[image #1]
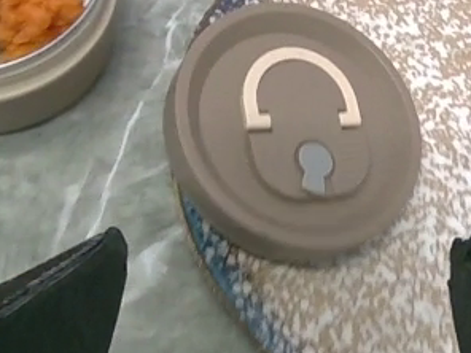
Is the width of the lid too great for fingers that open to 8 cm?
yes

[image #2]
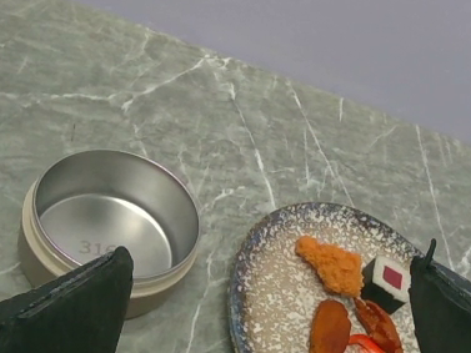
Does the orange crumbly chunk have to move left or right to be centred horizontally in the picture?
left

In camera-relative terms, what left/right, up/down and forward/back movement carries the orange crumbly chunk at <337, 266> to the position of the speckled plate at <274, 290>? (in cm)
left 5.5 cm, down 1.7 cm, back 1.9 cm

